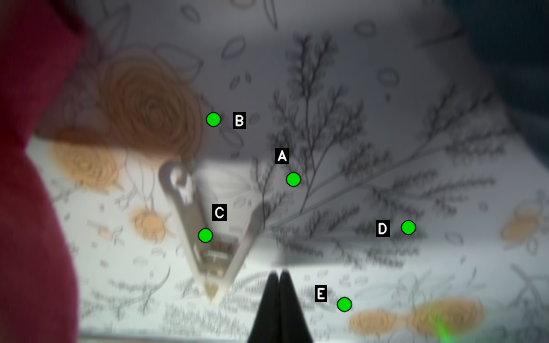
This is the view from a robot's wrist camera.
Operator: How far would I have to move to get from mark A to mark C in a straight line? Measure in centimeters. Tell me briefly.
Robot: approx 5.4 centimetres
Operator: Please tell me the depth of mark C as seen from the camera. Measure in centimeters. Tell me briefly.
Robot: Roughly 9.8 centimetres from the viewpoint.
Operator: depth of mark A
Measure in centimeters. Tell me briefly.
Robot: Around 8.0 centimetres.
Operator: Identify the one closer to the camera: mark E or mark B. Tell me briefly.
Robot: That would be mark B.
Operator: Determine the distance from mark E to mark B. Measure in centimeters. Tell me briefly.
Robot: About 12.0 centimetres apart.
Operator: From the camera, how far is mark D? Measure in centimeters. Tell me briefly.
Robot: Roughly 8.6 centimetres.
